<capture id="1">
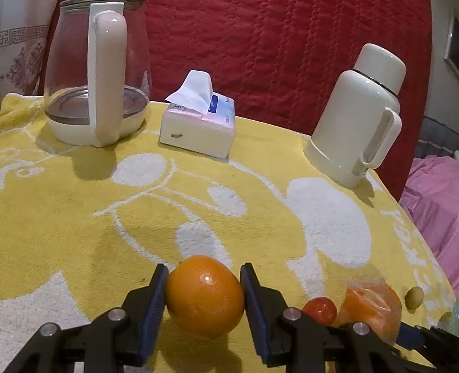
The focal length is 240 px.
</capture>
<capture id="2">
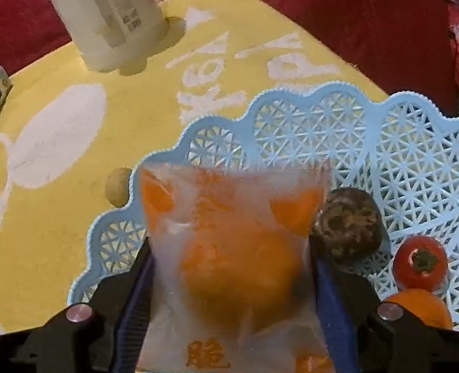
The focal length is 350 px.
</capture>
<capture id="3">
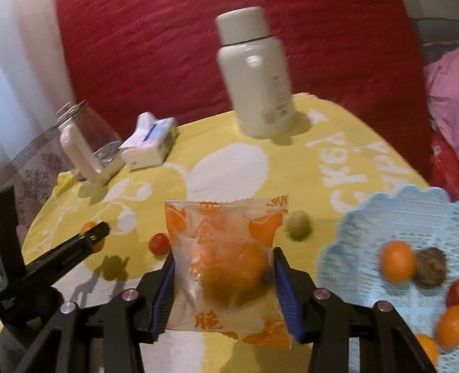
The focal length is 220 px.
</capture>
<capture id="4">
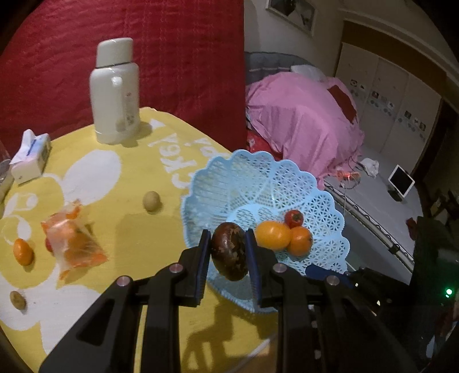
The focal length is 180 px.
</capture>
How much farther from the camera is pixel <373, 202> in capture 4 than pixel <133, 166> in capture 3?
42.2 centimeters
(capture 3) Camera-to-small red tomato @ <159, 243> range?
24.9 centimeters
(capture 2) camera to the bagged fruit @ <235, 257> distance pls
10.1 centimeters
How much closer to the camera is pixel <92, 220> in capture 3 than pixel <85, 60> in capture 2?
6.0 centimeters
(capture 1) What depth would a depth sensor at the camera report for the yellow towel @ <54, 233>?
14.4 centimeters
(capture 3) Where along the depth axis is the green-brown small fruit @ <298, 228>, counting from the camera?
22.0 centimeters
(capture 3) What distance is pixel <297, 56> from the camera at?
74.6 centimeters
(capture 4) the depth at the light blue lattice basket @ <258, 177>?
27.0 centimeters
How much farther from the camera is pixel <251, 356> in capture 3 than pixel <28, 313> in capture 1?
5.2 centimeters
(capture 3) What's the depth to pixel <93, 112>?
41.7 centimeters
